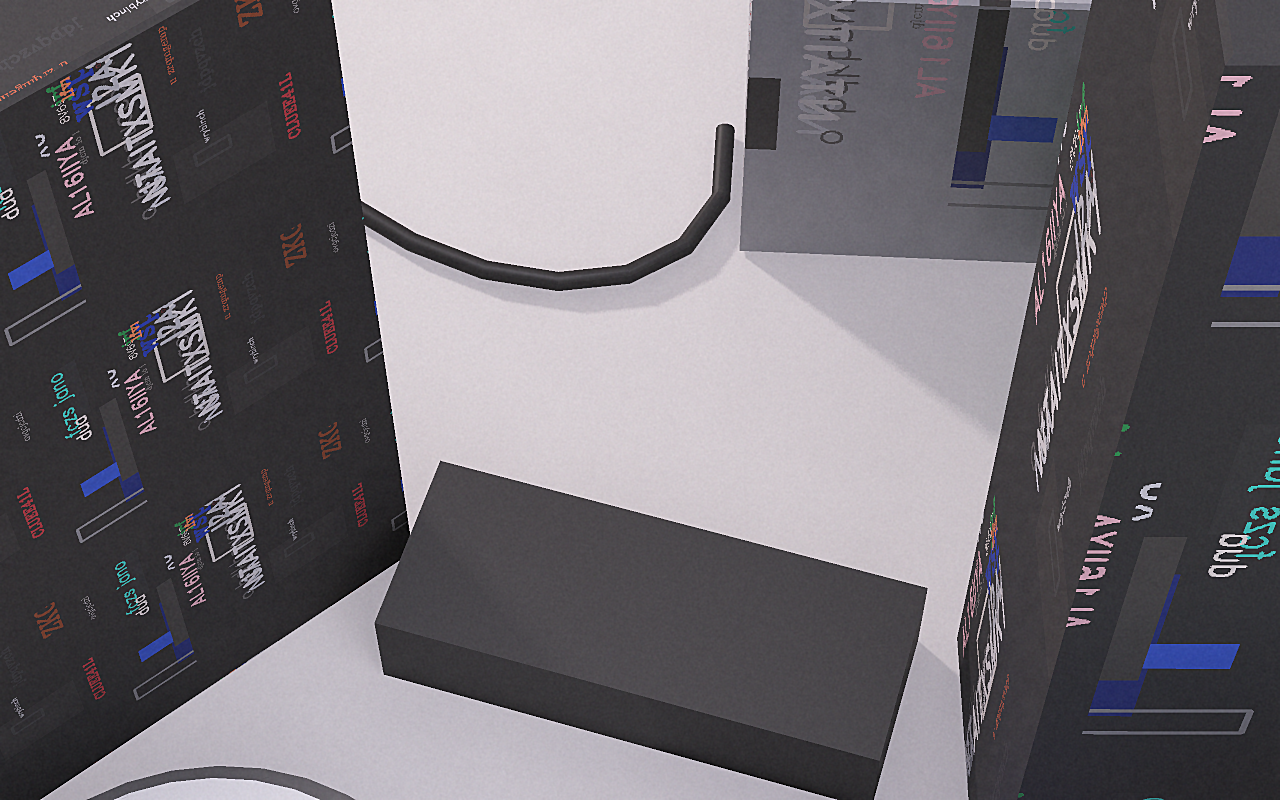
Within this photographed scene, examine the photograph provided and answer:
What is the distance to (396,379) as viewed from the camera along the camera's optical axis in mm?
505

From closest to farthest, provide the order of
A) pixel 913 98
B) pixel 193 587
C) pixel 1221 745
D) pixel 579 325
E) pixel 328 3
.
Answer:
pixel 328 3
pixel 1221 745
pixel 193 587
pixel 913 98
pixel 579 325

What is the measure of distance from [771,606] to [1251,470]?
0.493 feet

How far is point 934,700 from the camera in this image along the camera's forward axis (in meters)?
0.467

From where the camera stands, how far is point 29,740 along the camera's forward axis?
440mm

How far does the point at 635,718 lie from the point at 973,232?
0.123 metres

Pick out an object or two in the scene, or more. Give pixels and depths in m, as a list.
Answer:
- block (652,632): 0.453 m

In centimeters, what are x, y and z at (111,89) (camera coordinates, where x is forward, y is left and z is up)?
(34.0, 6.8, 4.0)

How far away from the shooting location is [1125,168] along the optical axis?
30.7 centimetres

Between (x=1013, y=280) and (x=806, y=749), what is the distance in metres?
0.119

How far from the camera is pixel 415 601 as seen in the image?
456 millimetres

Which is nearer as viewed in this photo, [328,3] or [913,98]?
[328,3]

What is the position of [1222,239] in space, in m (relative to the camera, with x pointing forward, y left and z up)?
(0.278, -0.061, 0.017)

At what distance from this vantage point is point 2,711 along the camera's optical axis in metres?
0.428

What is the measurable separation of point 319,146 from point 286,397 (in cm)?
5.5

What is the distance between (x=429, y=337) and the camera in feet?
1.674

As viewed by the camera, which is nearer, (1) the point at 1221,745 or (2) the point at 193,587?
(1) the point at 1221,745

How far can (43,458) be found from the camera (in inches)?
15.24
